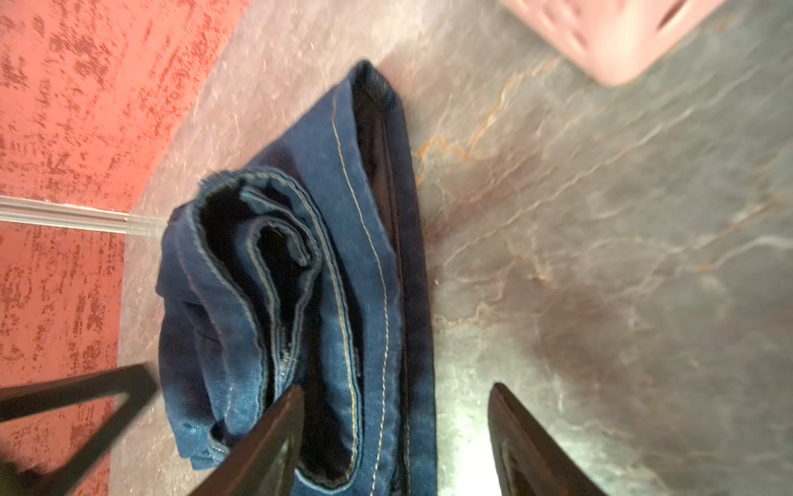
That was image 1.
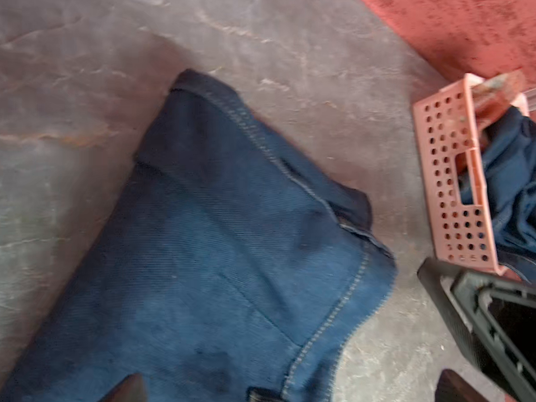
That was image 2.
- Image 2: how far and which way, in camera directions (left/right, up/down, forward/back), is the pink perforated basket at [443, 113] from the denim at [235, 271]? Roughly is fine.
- right: 250 mm, up: 168 mm and forward: 229 mm
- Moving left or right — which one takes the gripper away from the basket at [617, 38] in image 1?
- left
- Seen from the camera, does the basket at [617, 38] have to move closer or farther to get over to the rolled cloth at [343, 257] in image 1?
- farther
